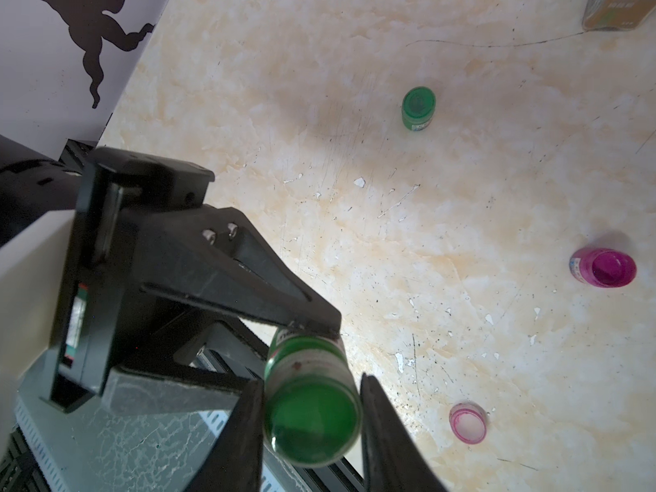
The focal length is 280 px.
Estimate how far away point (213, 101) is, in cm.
42.4
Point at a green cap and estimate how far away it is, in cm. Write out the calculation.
Location: (420, 98)
Opposite edges: (401, 108), (434, 108)
Size in pixels = 434 − 401 = 33 px
Physical size ≈ 3.3 cm
Distance = focal length × physical size ÷ size in pixels = 280 × 3.3 ÷ 33 = 28.0 cm
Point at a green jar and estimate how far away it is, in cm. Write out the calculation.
Location: (314, 404)
Opposite edges: (265, 397), (359, 398)
Size in pixels = √((359 − 265)² + (398 − 397)²) = 94 px
Physical size ≈ 2.9 cm
Distance = focal length × physical size ÷ size in pixels = 280 × 2.9 ÷ 94 = 8.6 cm
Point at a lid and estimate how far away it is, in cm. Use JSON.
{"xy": [467, 417], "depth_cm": 29.2}
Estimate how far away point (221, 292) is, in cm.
9.6
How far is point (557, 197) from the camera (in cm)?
27.6
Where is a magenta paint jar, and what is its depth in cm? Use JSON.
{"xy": [601, 267], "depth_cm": 24.5}
